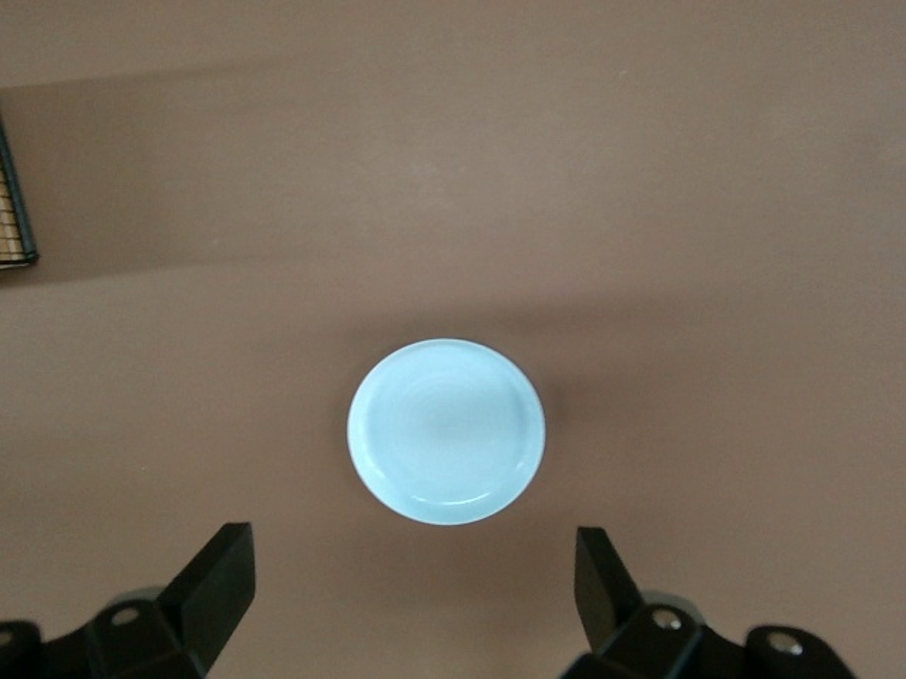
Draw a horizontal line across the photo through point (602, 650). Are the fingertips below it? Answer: No.
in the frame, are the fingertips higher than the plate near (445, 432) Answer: No.
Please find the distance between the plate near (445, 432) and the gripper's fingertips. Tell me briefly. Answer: approx 14.6 inches
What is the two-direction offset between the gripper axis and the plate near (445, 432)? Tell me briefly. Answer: It's 0.1 inches to the right and 2.8 inches down.
